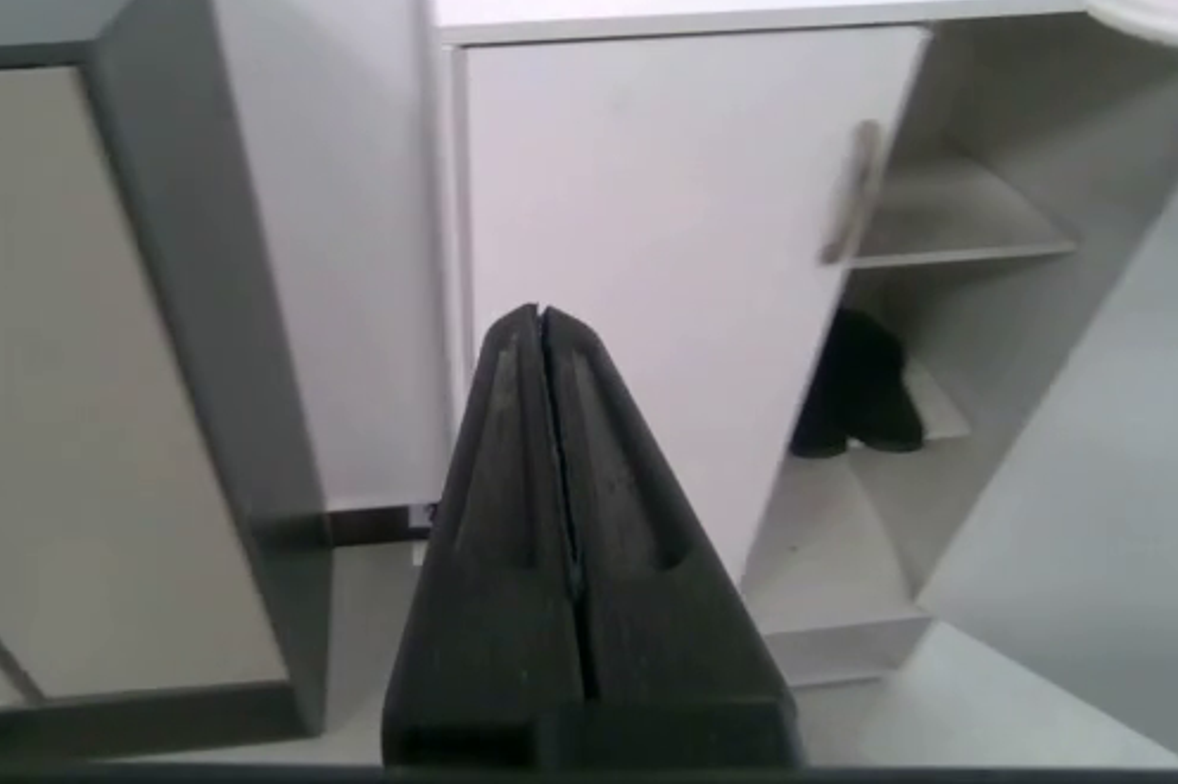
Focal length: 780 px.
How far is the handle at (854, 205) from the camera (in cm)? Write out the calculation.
Physical size ≈ 9.0 cm
Edge pixels: (839, 262), (877, 122)
Size in pixels = √((877 − 839)² + (262 − 122)²) = 145 px
Depth = focal length × physical size ÷ size in pixels = 780 × 9.0 ÷ 145 = 48.4 cm
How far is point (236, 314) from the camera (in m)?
0.647
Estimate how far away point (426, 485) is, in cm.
103.3
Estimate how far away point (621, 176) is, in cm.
45.2
